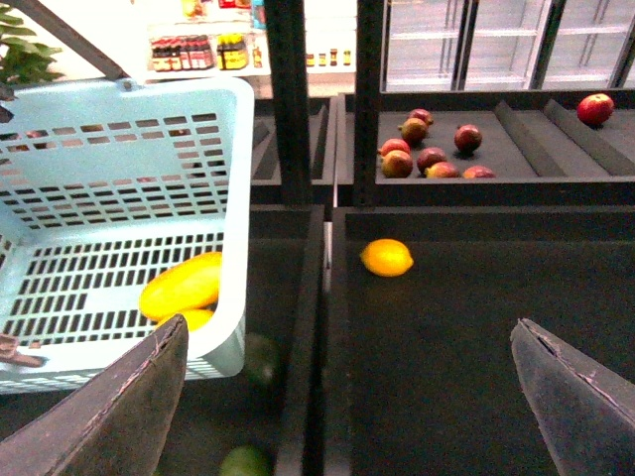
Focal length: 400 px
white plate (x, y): not found
